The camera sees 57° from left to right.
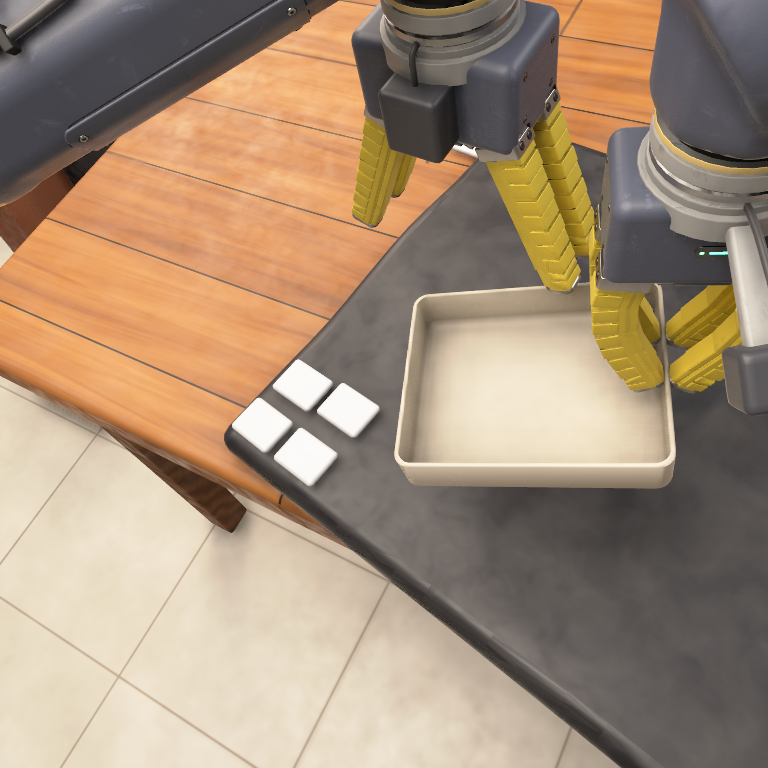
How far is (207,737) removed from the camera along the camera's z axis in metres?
1.29

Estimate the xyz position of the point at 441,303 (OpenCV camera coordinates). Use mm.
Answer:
(40, -56, 488)

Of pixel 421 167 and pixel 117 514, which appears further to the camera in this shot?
pixel 117 514

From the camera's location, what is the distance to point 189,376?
2.498 ft

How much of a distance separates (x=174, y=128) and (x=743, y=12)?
3.000 ft

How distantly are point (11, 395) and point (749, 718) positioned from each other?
176.8cm

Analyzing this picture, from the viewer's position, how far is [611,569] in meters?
0.55

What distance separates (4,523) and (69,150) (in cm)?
155.5

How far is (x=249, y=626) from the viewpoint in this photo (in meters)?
1.38

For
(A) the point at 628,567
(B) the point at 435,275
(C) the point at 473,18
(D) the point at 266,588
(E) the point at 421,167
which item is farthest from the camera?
(D) the point at 266,588

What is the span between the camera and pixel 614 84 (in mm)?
876

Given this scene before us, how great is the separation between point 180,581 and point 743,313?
1.38 meters

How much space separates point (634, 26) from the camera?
3.033 feet

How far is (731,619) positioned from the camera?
0.52 m

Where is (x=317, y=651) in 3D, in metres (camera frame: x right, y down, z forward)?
(-0.127, 0.509, 1.336)

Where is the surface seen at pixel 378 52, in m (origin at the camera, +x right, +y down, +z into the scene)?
(-0.003, -0.161, 0.340)

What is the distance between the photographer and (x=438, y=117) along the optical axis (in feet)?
1.07

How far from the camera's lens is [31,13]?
240 mm

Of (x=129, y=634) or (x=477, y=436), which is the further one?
(x=129, y=634)

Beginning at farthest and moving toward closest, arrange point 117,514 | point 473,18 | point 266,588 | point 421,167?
point 117,514
point 266,588
point 421,167
point 473,18

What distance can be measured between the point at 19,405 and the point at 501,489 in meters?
1.53

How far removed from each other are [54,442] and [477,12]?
1636 millimetres

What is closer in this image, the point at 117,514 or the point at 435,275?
the point at 435,275
